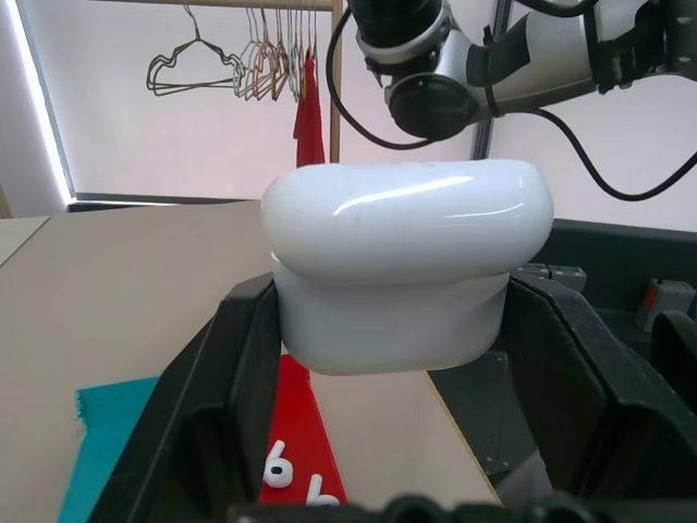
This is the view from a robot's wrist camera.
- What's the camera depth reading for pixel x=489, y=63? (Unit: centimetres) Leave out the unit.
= 32.1
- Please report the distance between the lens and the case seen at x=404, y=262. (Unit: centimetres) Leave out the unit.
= 7.5
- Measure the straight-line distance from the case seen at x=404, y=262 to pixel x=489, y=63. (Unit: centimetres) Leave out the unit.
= 30.6
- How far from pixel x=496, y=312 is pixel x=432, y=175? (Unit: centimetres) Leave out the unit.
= 3.4
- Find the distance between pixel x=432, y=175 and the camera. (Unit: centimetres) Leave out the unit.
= 7.7
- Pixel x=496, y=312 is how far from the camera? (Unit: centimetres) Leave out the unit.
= 9.2
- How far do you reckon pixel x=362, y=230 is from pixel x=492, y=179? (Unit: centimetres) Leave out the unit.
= 2.6
